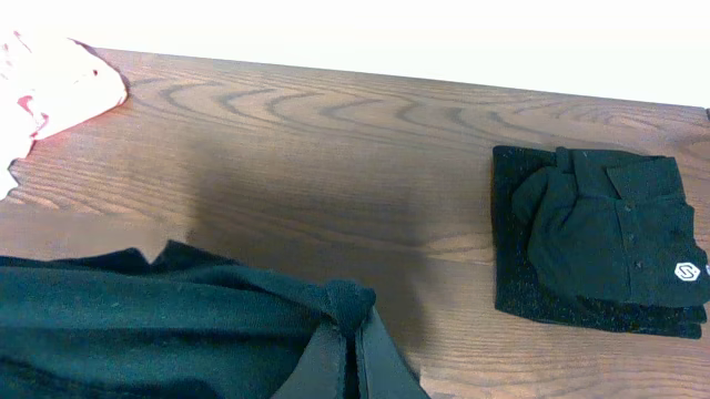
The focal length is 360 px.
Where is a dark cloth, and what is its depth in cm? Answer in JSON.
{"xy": [605, 208], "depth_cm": 47.2}
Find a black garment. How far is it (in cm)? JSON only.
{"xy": [526, 299], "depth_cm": 47.8}
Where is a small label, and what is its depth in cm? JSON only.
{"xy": [686, 270], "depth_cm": 44.4}
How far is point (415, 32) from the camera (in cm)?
59.9
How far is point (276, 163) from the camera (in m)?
0.61
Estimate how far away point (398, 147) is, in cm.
62.5
